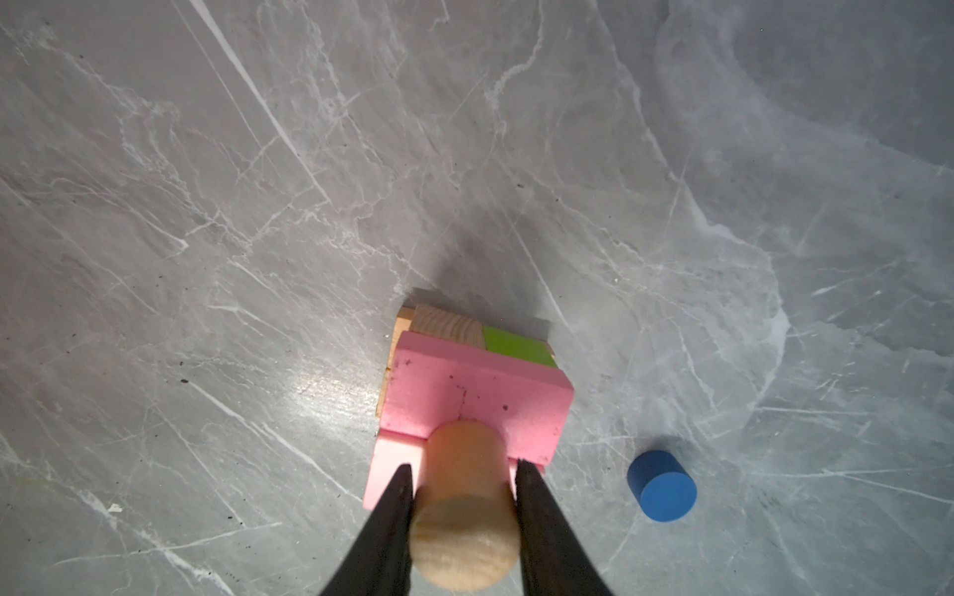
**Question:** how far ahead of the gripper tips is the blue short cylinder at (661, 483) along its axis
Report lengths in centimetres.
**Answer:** Roughly 4.9 cm ahead of the tips.

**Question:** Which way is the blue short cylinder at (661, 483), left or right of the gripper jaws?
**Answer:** Right!

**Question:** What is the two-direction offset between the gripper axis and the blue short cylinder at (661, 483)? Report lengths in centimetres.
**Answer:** Move the gripper 10.2 cm right and 7.4 cm down.

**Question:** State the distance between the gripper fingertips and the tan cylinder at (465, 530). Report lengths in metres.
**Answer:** 0.015 m, roughly.

